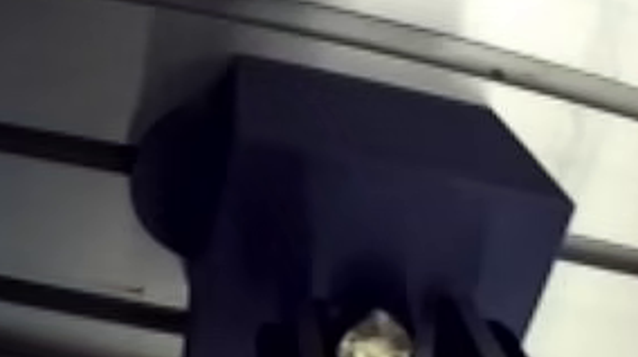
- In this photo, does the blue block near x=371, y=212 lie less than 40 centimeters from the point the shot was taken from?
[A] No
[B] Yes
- [B] Yes
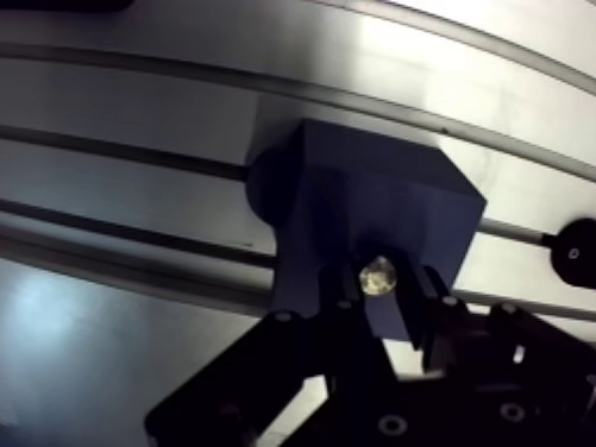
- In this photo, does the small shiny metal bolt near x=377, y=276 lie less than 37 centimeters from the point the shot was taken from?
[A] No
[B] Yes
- [B] Yes
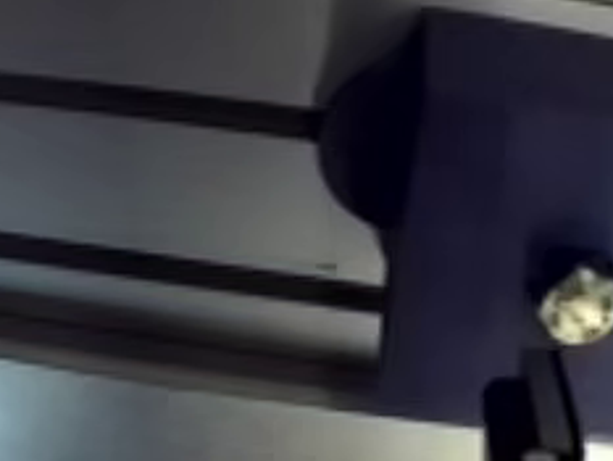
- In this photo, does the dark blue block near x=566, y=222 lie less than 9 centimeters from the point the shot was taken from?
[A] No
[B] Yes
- [A] No
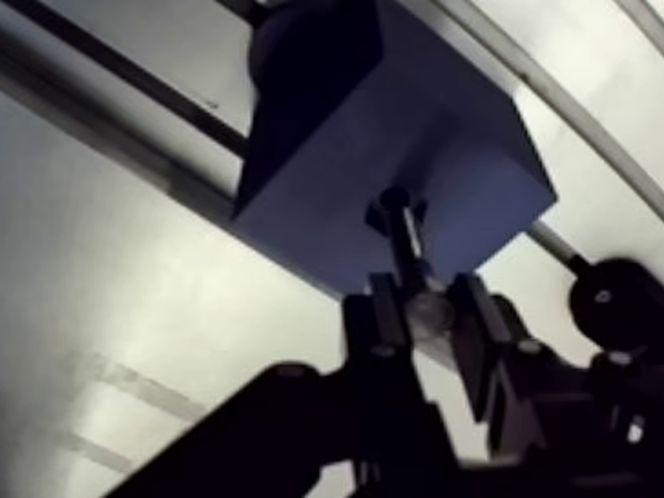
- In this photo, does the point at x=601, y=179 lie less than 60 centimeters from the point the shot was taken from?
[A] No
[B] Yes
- [B] Yes
